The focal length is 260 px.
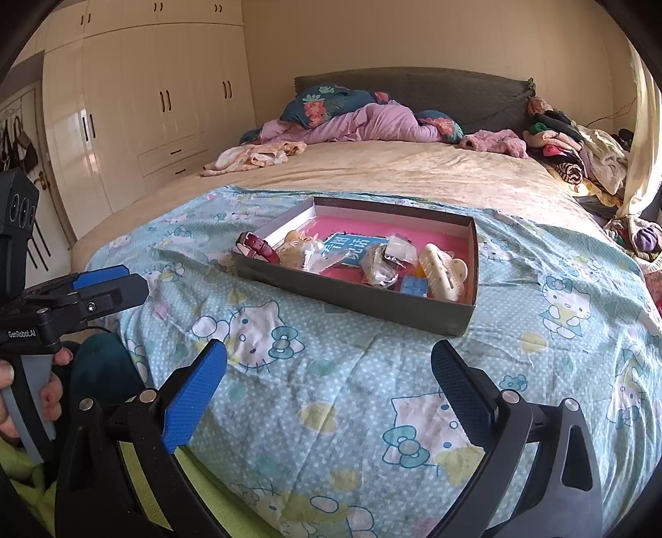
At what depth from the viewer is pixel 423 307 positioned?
0.224 metres

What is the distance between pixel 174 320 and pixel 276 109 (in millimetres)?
2904

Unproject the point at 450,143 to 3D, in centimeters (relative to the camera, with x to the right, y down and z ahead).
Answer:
(74.9, -78.9, 129.3)

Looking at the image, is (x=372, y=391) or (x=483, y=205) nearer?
(x=372, y=391)

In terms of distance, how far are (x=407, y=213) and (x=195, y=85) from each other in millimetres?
2631

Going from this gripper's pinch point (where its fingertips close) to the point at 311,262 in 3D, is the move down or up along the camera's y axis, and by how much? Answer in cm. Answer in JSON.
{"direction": "up", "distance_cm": 4.8}

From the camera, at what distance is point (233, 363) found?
0.230m

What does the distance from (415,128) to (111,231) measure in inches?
63.96

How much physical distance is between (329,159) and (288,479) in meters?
1.033

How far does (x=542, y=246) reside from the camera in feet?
1.085

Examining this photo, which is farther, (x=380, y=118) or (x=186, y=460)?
(x=380, y=118)

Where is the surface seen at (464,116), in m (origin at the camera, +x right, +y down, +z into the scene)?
(1.036, -1.190, 1.475)

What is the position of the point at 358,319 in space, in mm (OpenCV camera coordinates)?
(32, 50, 263)

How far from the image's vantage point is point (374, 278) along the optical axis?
10.57 inches

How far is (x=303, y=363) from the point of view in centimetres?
22.6

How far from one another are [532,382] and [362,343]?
17.7 cm

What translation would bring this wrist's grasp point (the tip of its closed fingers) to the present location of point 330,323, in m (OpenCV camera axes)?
(0.001, 0.017, 0.133)

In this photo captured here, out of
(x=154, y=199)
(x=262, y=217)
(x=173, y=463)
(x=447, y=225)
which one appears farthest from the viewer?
(x=154, y=199)

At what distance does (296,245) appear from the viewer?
31.8 centimetres

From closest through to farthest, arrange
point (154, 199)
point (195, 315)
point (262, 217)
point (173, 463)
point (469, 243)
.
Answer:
point (173, 463)
point (195, 315)
point (469, 243)
point (262, 217)
point (154, 199)

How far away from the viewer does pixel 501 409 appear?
0.058 metres

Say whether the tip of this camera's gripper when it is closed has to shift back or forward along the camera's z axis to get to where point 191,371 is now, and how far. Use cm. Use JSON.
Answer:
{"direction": "back", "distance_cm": 4.7}

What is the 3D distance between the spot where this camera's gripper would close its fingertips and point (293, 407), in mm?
104

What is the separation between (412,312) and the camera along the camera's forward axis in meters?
0.234

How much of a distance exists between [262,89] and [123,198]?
6.402 ft

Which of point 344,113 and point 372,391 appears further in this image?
point 344,113

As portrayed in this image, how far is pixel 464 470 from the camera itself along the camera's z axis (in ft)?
0.402
